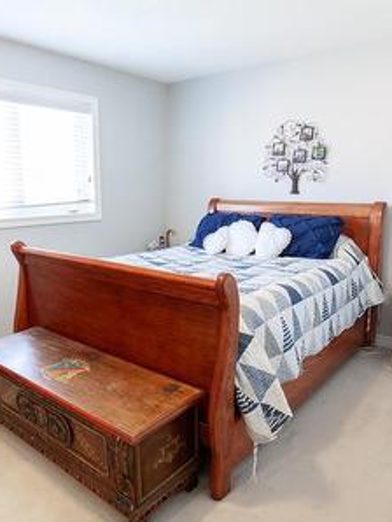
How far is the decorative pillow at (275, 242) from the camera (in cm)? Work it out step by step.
Edges: (256, 239), (291, 239)
Actual size ≈ 27.8 cm
Size in pixels = 291 - 256 = 35 px
Focal length ≈ 410 px
Distance from the camera = focal length * actual size / size in pixels = 410 * 27.8 / 35 = 325.7 cm
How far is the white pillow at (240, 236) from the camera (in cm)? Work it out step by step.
Edges: (241, 220), (241, 256)
Actual size ≈ 30.2 cm
Size in pixels = 256 - 220 = 36 px
Distance from the camera = focal length * actual size / size in pixels = 410 * 30.2 / 36 = 343.9 cm
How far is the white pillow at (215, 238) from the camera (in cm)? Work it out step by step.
Edges: (220, 227), (220, 253)
Actual size ≈ 22.6 cm
Size in pixels = 253 - 227 = 26 px
Distance from the camera = focal length * actual size / size in pixels = 410 * 22.6 / 26 = 356.4 cm
